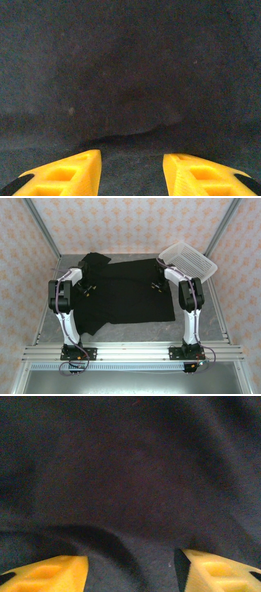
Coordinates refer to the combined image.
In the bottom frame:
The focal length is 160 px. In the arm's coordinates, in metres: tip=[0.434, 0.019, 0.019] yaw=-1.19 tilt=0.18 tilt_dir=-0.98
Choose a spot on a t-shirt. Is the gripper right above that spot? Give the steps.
T-shirt: at (130, 477)
Where the gripper would land: (129, 549)
Gap right in the picture: about 0.002 m
Gap up in the picture: about 0.045 m
Picture right, in the arm's axes = (cos(yaw), sin(yaw)) = (cos(-1.19), sin(-1.19)) = (0.372, -0.928)
Picture up, in the arm's axes = (-sin(yaw), cos(yaw)) = (0.928, 0.372)
Move = gap right * picture right + gap up * picture up = 0.002 * (0.372, -0.928) + 0.045 * (0.928, 0.372) = (0.043, 0.015) m
Target = tip + move = (0.434, 0.019) + (0.043, 0.015) = (0.477, 0.034) m
Distance to move = sqrt(0.043^2 + 0.015^2) = 0.046 m
Lined up (within 0.02 m)? 0.046 >= 0.02, so no
